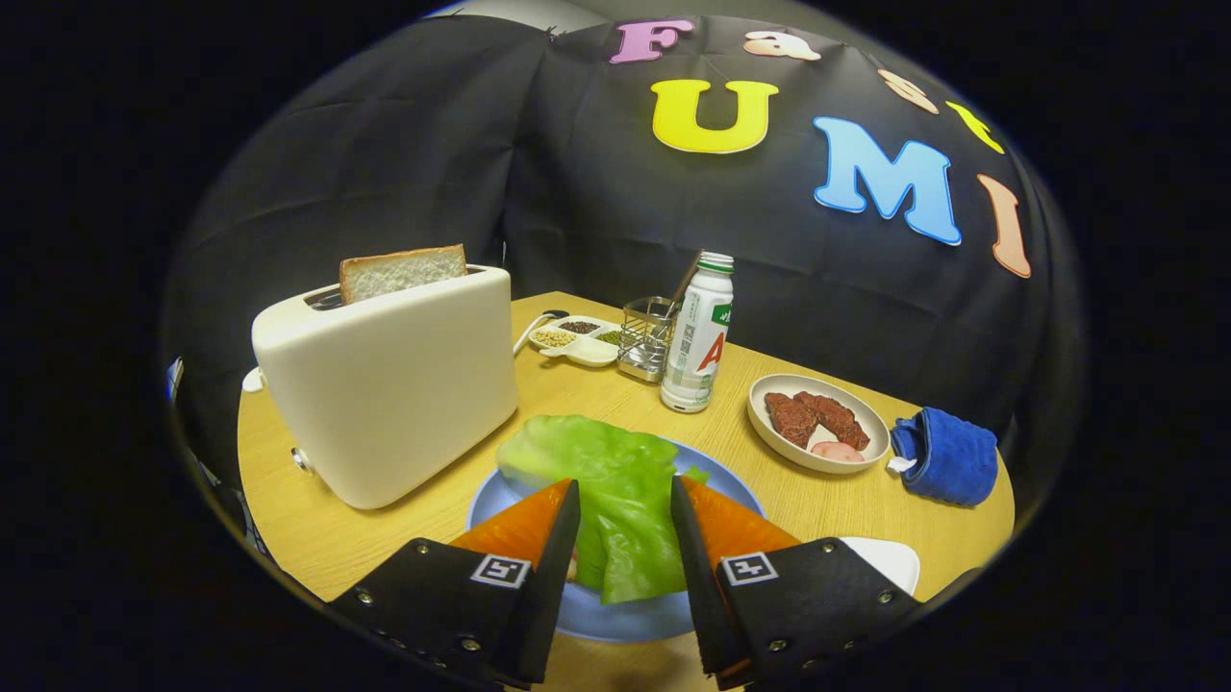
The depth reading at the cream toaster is 151 mm.
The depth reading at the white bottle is 318 mm.
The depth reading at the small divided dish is 471 mm.
